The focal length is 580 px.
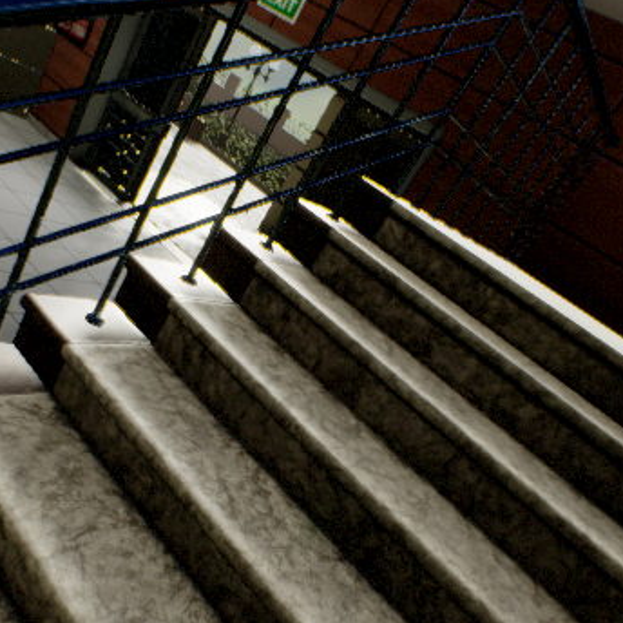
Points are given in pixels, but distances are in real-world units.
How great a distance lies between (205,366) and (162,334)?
0.20 meters

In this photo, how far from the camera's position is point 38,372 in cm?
157

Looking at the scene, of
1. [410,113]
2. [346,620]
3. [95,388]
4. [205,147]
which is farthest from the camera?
[205,147]

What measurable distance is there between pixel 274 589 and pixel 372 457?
49cm

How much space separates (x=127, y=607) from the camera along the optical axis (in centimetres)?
108

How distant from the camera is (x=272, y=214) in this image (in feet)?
41.6

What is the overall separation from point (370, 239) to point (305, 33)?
3786 mm

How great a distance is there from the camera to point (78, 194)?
20.2 feet

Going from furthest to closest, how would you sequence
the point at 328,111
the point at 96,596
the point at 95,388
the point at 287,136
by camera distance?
1. the point at 287,136
2. the point at 328,111
3. the point at 95,388
4. the point at 96,596

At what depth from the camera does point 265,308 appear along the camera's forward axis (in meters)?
1.90

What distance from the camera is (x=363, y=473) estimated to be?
1.40m

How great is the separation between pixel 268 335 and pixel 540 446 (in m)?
0.88

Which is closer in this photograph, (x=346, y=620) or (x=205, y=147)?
(x=346, y=620)

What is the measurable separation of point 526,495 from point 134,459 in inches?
38.2

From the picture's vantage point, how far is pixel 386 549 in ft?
4.35

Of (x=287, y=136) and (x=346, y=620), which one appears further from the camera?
(x=287, y=136)

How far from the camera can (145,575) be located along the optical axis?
1.18 m

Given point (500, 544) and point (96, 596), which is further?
point (500, 544)

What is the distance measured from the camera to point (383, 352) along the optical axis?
1.76m

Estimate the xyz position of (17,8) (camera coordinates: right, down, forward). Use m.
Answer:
(-0.52, -0.52, 1.06)

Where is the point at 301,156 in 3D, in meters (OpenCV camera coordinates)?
(-0.04, -0.47, 1.93)

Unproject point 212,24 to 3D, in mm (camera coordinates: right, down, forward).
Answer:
(-1063, -2889, 6386)

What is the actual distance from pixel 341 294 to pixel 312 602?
1.16m
